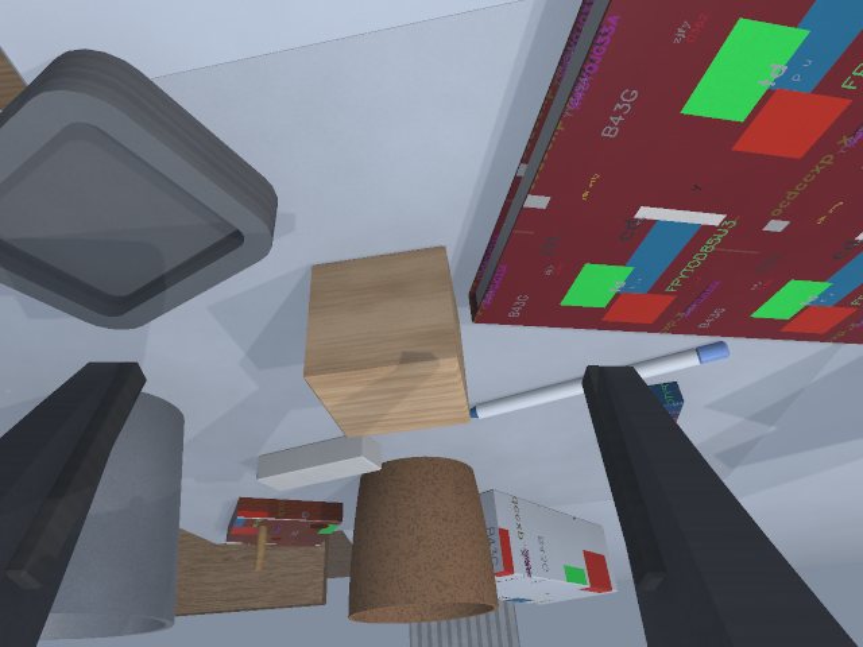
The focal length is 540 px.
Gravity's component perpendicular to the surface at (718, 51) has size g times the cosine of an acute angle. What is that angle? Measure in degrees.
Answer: about 0 degrees
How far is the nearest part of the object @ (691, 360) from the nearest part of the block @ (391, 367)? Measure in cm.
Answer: about 6.9 cm
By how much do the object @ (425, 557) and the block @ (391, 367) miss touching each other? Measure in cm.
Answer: about 13.0 cm
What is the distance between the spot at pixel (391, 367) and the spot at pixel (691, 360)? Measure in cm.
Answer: about 14.7 cm
